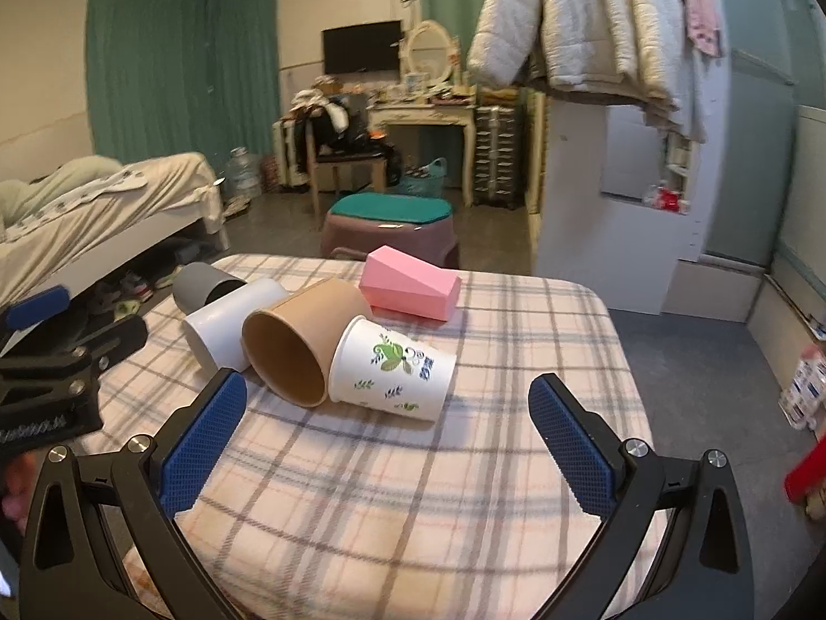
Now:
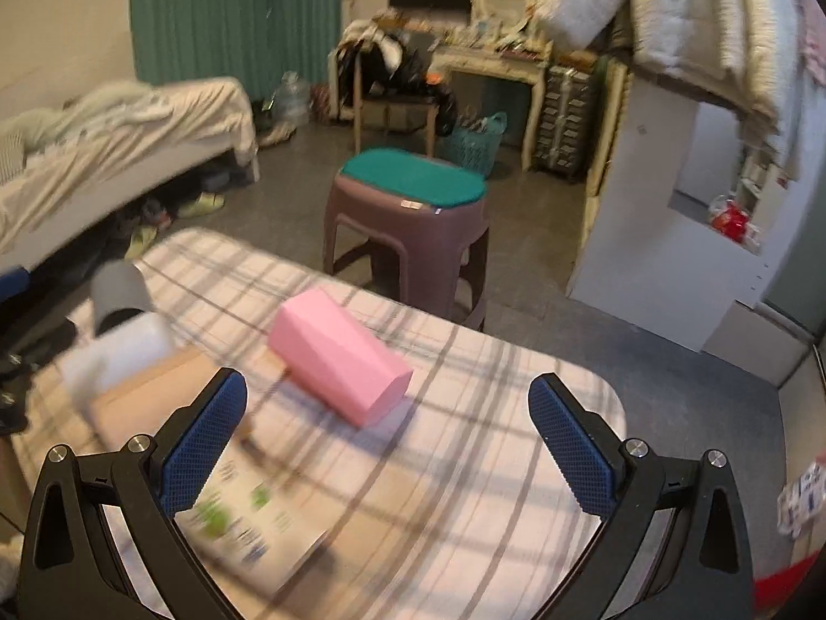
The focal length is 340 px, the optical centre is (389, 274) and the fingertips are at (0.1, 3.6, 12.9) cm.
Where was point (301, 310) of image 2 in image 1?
[382, 259]
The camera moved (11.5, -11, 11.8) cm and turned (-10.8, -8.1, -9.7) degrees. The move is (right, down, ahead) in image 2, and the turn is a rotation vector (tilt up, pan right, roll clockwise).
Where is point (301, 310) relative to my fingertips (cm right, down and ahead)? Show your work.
Match in image 1: (382, 259)
Lens distortion: small
Corrected for the turn = (382, 259) rotated by (10.8, 8.1, 9.7) degrees = (439, 196)
Shift in x = 439 - 301 = 138 px
Pixels from centre = 439 - 389 = 50 px
Depth = (focal length * move right - pixels from centre * move ahead) / shift = (340 * 11.5 - 50 * 11.8) / 138 = (3910 - 590) / 138 = 3320 / 138 = 24.1 cm
Right of the camera ~ -6.4 cm
Down from the camera ~ 2.7 cm
Offset = (right, down, depth) - fingertips = (-6.4, 2.7, 24.1) - (0.1, 3.6, 12.9) = (-6.5, -0.9, 11.2) cm
Between the fingers? no
